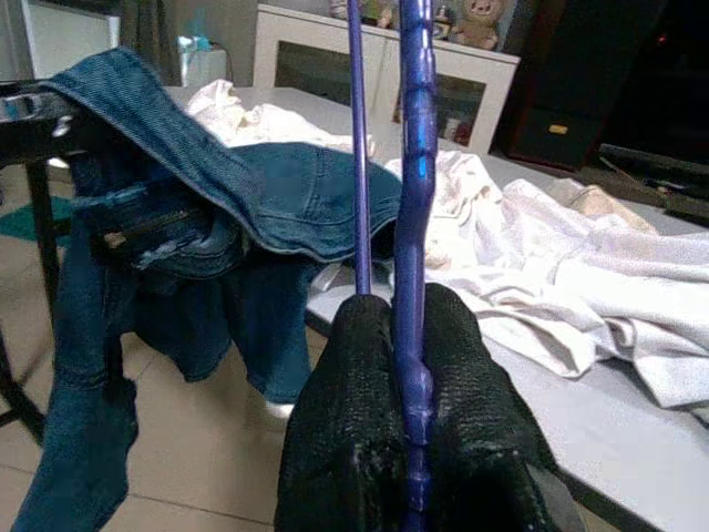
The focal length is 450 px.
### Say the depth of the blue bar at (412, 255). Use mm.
Estimated at 74 mm.

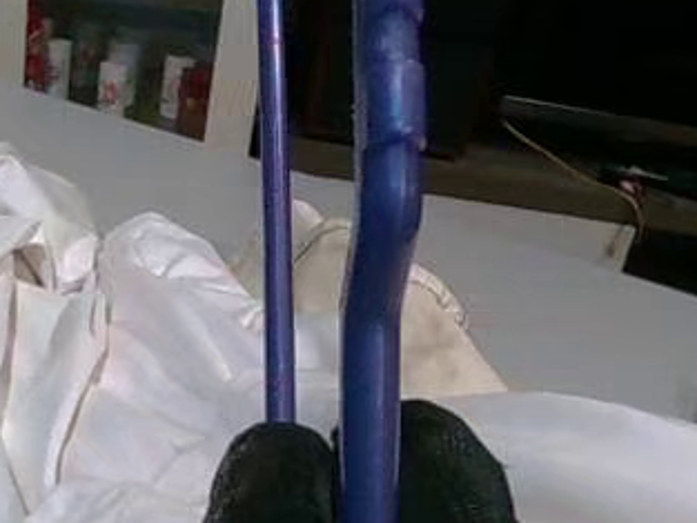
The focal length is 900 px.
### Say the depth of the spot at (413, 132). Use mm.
Estimated at 72 mm.

